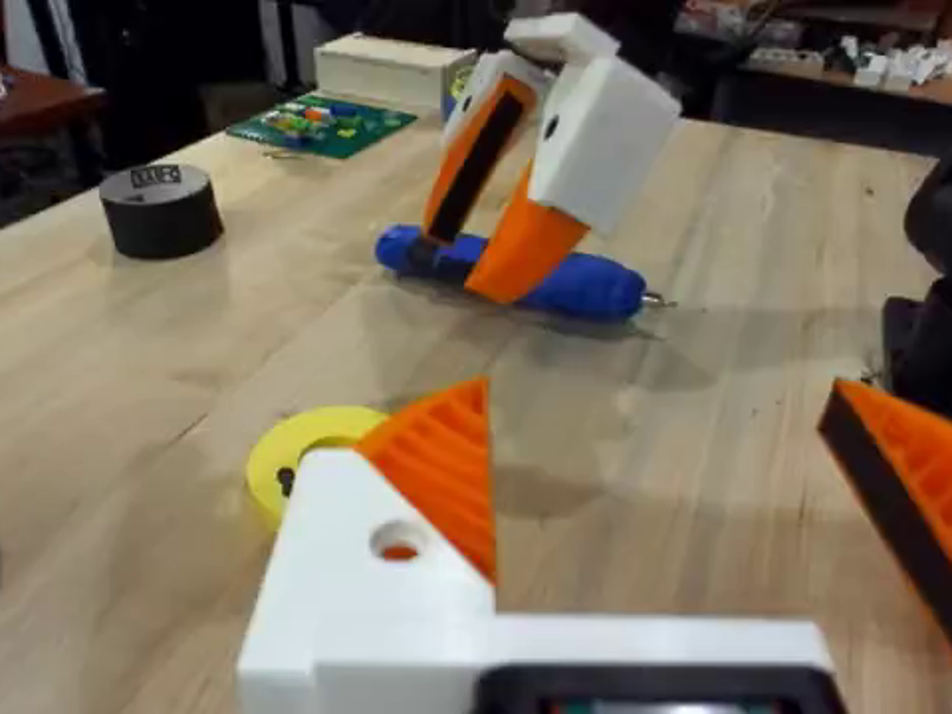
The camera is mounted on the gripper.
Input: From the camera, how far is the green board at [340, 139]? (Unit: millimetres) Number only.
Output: 823
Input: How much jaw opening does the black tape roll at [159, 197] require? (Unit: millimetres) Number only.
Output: 82
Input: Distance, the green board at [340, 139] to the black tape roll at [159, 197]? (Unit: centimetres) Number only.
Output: 28
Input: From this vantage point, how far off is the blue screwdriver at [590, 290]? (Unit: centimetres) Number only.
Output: 51
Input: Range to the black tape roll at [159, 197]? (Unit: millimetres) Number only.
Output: 586
